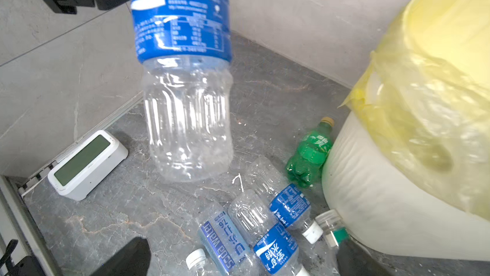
**If this photo were mirrored side-to-side, on which side of centre would the yellow bag located at (x=440, y=100) be: left or right?**
left

**In a horizontally flipped, selfie-style version of this photo, is the yellow bag located at (x=440, y=100) on the left or right?**
left

